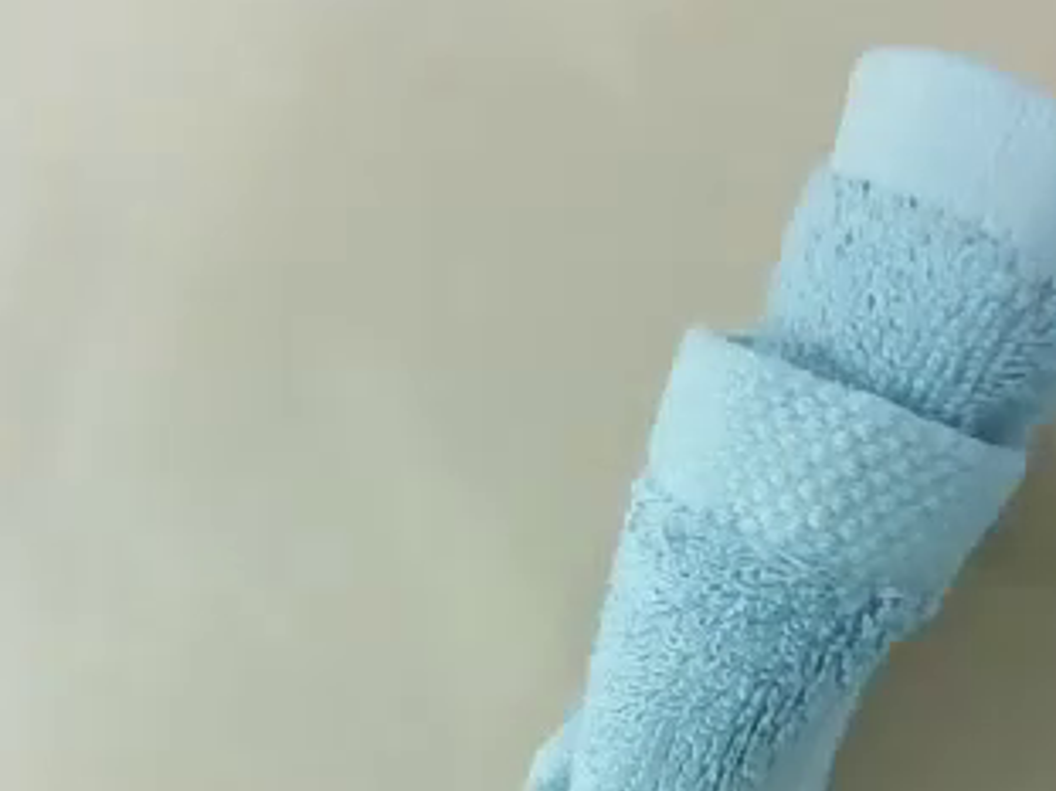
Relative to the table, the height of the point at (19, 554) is 0 cm.
